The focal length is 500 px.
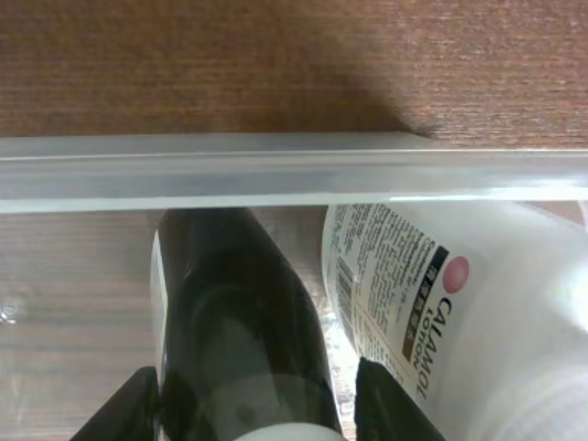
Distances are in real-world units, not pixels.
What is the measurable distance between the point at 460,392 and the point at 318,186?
4.1 centimetres

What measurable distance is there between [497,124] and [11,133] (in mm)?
158

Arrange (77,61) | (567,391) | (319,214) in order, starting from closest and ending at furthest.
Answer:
(567,391)
(77,61)
(319,214)

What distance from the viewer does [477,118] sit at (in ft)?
0.557

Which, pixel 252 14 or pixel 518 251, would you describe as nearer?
pixel 518 251

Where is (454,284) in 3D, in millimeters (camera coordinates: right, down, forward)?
(27, 11, 88)

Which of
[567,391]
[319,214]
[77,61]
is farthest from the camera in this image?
[319,214]

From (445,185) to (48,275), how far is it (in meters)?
0.141

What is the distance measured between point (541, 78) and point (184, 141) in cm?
11.8

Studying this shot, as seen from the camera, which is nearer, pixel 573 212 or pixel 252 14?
pixel 252 14

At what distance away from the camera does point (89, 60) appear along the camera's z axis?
0.145m

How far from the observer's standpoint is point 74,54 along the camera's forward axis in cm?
14.4

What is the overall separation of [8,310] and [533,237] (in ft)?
0.539

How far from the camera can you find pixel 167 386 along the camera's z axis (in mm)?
92

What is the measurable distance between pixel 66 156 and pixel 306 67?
0.082 m

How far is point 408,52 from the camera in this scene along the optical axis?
6.29 inches

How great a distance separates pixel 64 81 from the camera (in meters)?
0.146

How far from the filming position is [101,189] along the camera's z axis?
0.069m

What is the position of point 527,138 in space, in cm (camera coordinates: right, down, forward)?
(7.8, -2.8, 17.5)

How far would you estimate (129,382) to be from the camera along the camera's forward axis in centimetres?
8.2

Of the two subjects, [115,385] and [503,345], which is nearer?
[503,345]

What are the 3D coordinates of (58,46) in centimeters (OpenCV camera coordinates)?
(-7.2, -5.3, 14.3)

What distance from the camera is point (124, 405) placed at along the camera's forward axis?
7.4 centimetres
